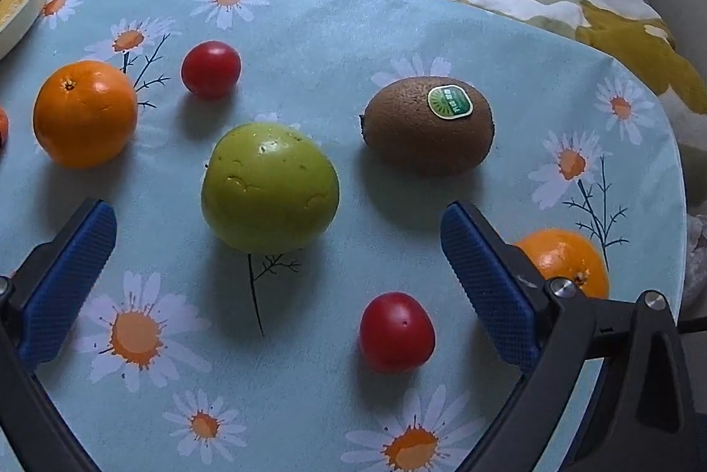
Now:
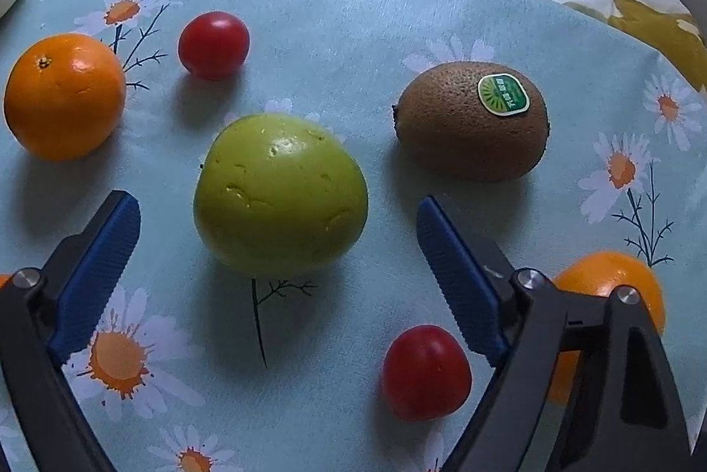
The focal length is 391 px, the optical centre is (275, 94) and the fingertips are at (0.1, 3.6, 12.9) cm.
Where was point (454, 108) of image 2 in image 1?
[408, 114]
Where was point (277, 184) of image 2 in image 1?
[266, 173]
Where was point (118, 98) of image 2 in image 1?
[133, 115]
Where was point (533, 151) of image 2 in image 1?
[479, 148]
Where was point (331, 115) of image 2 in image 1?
[309, 124]
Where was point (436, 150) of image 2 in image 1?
[395, 149]
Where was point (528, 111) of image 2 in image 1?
[472, 115]
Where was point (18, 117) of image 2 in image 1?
[48, 130]
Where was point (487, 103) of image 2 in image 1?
[435, 109]
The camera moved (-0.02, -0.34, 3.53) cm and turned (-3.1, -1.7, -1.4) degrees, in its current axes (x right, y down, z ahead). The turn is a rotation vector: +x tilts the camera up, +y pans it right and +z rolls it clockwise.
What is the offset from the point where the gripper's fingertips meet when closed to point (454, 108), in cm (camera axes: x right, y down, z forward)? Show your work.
Same point in image 1: (408, 114)
Lens distortion: too large to triangulate
Depth ≈ 12.9 cm
Right of the camera ≈ 6.4 cm
Down from the camera ≈ 0.5 cm
Offset = (right, down, depth) - fingertips = (6.4, 0.5, 12.9) - (0.1, 3.6, 12.9) = (6.3, -3.1, 0.0) cm
If I closed now, would that point be between the fingertips? no
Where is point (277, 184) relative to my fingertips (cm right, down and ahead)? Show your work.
Same point in image 1: (266, 173)
Lens distortion: small
Corrected for the turn = (266, 173) rotated by (3.1, 1.7, 1.4) degrees = (276, 151)
Parallax in y = 151 - 184 = -33 px
Pixels from centre = 151 - 94 = 57 px
Depth = (focal length · move down - pixels from centre · move ahead) / parallax = (391 · (-0.34) - 57 · 3.53) / (-33) = (-132.94 - 201.21) / (-33) = -334.15 / (-33) = 10.1 cm
Right of the camera = (x - centre x) · depth / focal length = (277 - 275) · 10.1 / 391 = 0.1 cm
Down from the camera = (y - centre y) · depth / focal length = (184 - 94) · 10.1 / 391 = 2.3 cm
Offset = (right, down, depth) - fingertips = (0.1, 2.3, 10.1) - (0.1, 3.6, 12.9) = (0.0, -1.3, -2.8) cm
If I closed now, would that point be between the fingertips? no
